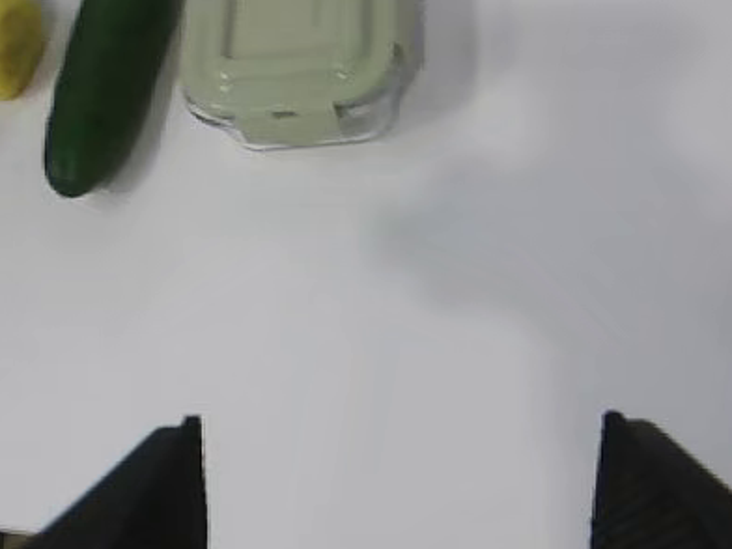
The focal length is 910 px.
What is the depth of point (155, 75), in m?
0.486
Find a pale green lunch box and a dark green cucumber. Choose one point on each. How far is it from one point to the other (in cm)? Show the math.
Pale green lunch box: pixel (301, 6), depth: about 41.7 cm
Dark green cucumber: pixel (124, 25), depth: about 46.6 cm
Offset in the image plane: about 9.5 cm
Depth offset = 46.6 - 41.7 = 4.9 cm
Distance = sqrt(offset in the image plane^2 + depth offset^2) = sqrt(9.5^2 + 4.9^2) = 10.7 cm
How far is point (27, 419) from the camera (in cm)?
42.4
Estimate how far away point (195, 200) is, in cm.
45.6
